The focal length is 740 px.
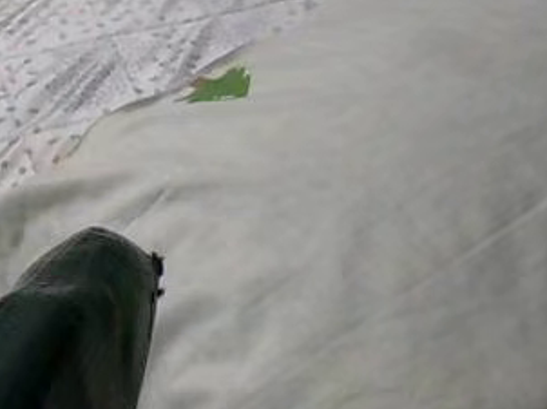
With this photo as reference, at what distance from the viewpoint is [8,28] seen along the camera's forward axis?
655 millimetres

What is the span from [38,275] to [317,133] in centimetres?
25.7

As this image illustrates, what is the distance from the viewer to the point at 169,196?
0.33m

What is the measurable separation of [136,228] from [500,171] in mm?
161

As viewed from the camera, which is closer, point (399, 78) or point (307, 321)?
point (307, 321)

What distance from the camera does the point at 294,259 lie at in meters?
0.30

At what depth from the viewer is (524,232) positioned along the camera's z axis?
0.973 feet

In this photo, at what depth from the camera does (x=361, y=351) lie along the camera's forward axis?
272 millimetres

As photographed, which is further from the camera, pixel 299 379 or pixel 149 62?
pixel 149 62

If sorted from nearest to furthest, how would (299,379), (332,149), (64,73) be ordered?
(299,379)
(332,149)
(64,73)

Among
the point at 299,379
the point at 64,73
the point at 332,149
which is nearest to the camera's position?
the point at 299,379

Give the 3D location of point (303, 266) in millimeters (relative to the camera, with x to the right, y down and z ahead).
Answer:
(13, 25, 294)

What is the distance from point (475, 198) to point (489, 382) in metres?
0.08

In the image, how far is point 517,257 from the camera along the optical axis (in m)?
0.29

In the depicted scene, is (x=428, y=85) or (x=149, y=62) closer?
(x=428, y=85)

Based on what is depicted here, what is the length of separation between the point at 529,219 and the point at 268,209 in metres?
0.11

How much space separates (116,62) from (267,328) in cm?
39.4

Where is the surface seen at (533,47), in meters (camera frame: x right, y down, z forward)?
(0.129, -0.077, 0.358)

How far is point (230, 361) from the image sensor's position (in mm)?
282

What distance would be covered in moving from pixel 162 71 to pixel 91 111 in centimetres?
6.9

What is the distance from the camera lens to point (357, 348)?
10.73 inches

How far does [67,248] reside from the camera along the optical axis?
0.09 meters

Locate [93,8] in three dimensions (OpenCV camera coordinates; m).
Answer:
(-0.156, -0.171, 0.675)
